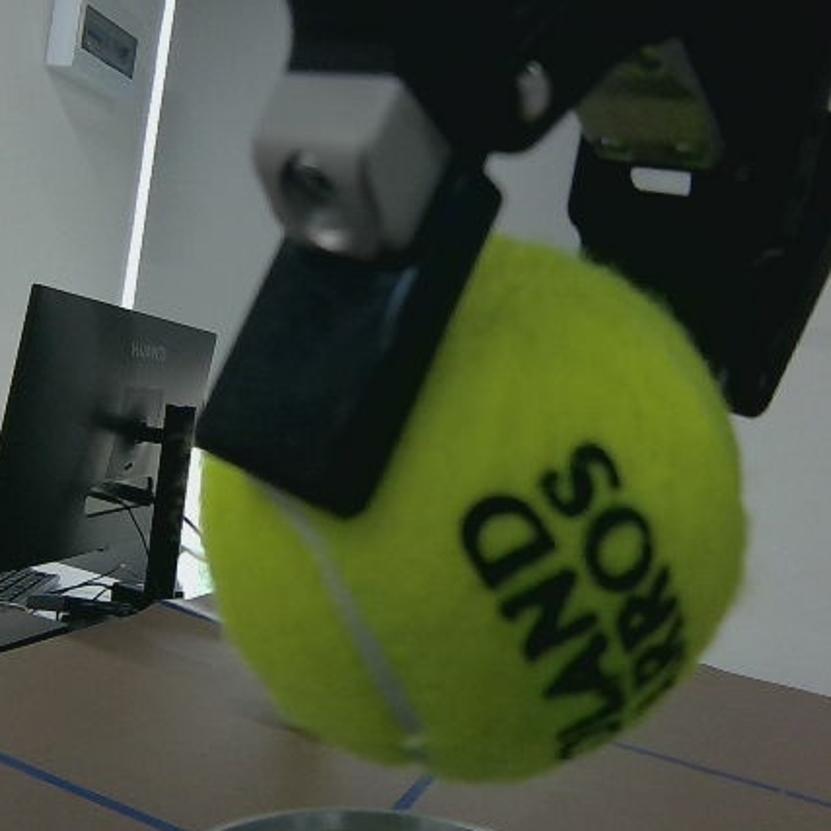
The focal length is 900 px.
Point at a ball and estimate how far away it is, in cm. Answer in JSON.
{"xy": [536, 573], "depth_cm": 11.1}
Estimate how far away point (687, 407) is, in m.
0.125
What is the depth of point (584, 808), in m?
0.688
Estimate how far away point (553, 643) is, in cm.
11.6
